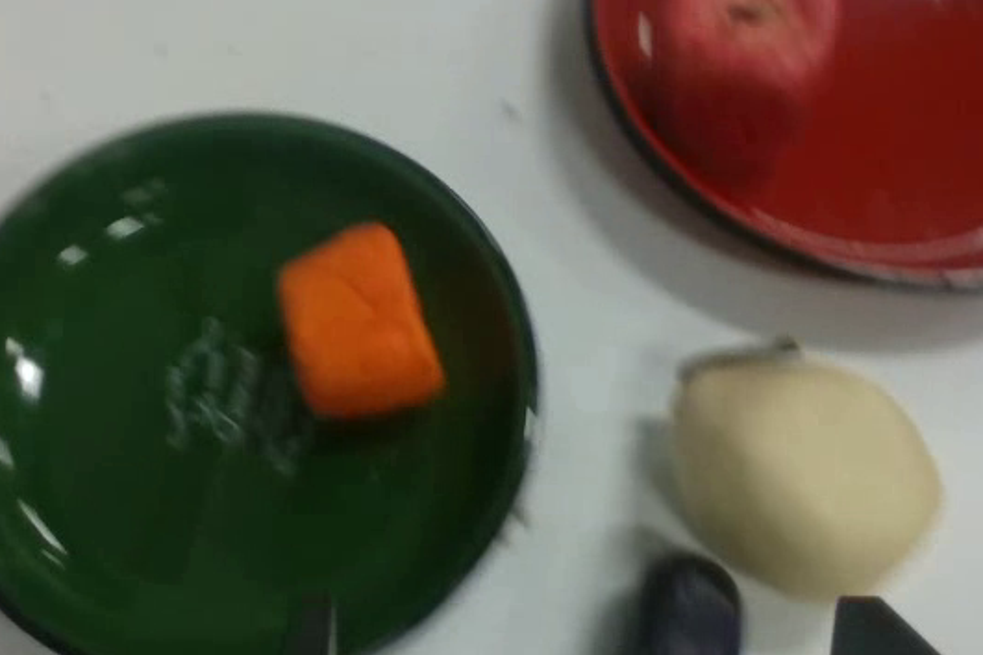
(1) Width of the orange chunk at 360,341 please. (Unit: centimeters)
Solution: 4.7 cm
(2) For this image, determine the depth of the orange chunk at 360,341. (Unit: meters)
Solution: It's 0.382 m away.
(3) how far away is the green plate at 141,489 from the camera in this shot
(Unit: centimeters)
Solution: Maybe 41.9 cm.
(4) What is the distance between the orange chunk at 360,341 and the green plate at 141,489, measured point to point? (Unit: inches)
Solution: Just about 4.1 in.
